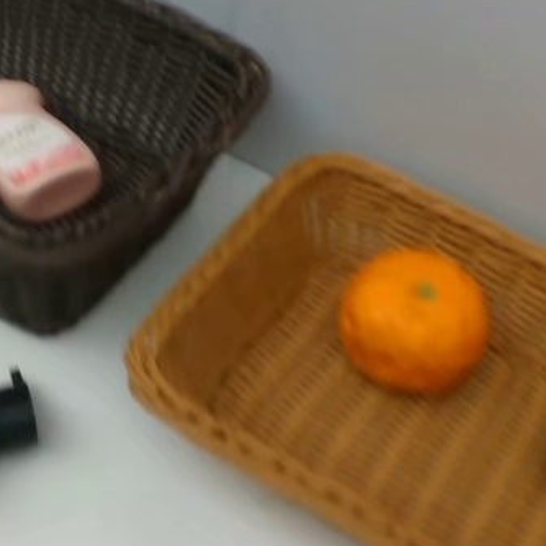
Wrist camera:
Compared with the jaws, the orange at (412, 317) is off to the right.
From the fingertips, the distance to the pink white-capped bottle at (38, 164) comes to 42.7cm.
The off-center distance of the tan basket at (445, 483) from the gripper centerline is 8.1cm right.
